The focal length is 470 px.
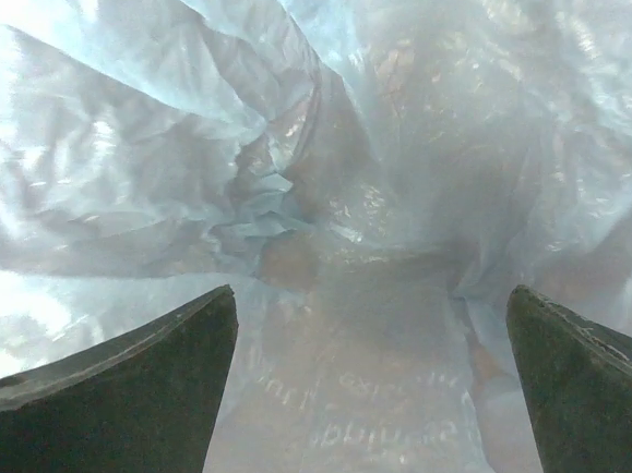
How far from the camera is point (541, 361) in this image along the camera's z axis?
11.2 centimetres

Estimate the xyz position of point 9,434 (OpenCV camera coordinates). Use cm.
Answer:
(-3.7, 2.4, 6.3)

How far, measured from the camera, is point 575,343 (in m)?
0.09

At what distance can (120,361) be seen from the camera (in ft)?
0.30

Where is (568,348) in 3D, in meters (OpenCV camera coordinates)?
(0.054, 0.024, 0.096)

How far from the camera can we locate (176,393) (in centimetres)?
10.9

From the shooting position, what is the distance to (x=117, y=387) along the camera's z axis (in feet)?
0.28

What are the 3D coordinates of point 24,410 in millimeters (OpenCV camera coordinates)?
(-37, 22, 65)

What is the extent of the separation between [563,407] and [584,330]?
19mm

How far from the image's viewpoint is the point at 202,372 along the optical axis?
126 millimetres

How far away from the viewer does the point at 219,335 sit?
139 millimetres

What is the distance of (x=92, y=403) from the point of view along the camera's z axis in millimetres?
79

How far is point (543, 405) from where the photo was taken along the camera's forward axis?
0.368ft
